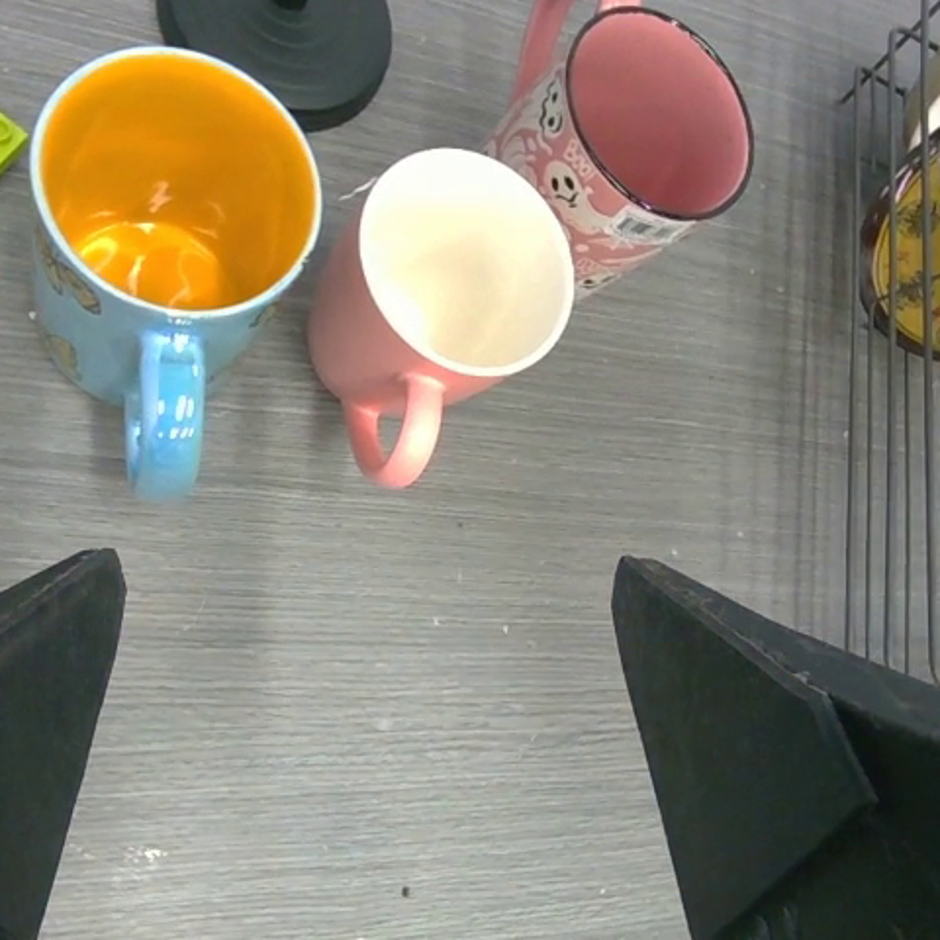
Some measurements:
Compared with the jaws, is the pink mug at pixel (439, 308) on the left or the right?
right
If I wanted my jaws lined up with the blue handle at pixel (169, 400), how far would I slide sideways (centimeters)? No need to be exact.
left: 6 centimeters
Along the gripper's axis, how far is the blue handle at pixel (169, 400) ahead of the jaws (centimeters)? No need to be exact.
9 centimeters
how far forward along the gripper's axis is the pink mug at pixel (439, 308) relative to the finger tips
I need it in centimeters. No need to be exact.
21 centimeters
